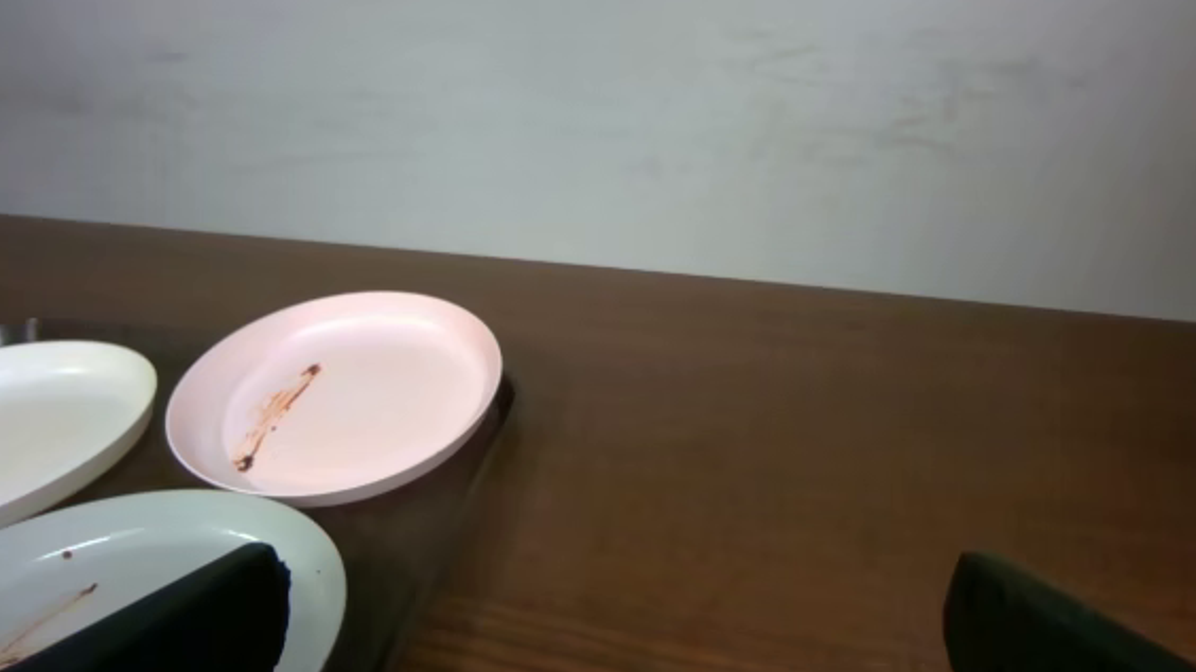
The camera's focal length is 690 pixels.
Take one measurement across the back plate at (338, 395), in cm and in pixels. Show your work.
Real size ≈ 18.6 cm
Edges: (167, 433), (502, 367)
Size in pixels = √((502 − 167)² + (433 − 367)²) = 341 px
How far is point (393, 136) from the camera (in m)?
0.62
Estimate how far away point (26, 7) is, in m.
0.62
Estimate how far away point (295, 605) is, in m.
0.29
